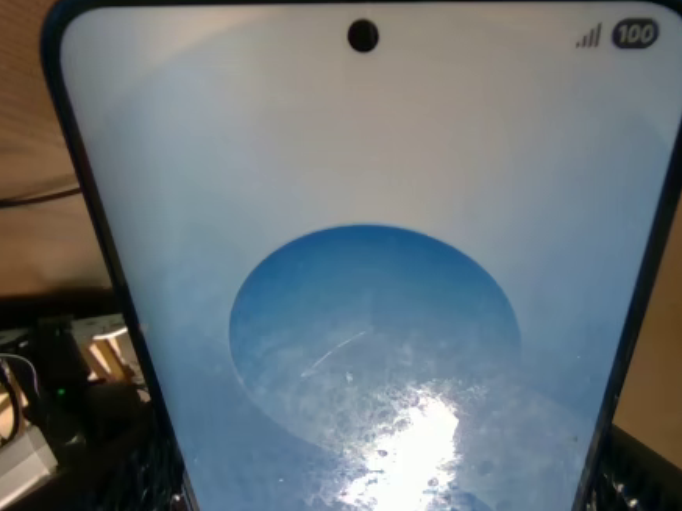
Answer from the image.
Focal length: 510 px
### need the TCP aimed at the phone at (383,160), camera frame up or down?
up

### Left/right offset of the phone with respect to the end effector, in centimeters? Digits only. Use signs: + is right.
0.1

